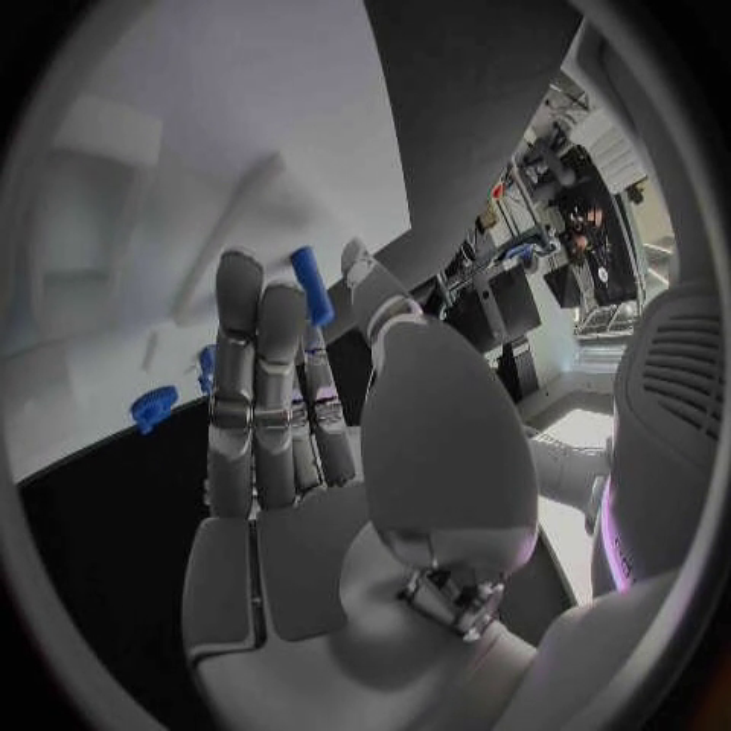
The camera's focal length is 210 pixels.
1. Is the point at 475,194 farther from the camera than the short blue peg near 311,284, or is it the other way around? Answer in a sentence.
The point at 475,194, it's more distant.
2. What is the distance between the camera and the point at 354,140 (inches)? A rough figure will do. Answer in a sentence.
I'd estimate 3 inches.
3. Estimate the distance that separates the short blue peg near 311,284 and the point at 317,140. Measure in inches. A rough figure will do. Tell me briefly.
About 3 inches.
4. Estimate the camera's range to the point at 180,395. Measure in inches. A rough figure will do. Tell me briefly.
About 9 inches from the camera.
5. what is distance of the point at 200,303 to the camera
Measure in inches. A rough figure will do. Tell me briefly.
Estimated at 4 inches.
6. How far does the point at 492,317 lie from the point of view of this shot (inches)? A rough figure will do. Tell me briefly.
36 inches, roughly.
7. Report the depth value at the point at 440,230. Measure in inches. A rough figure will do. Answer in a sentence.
It's about 10 inches away.
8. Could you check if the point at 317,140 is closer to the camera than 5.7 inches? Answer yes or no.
yes
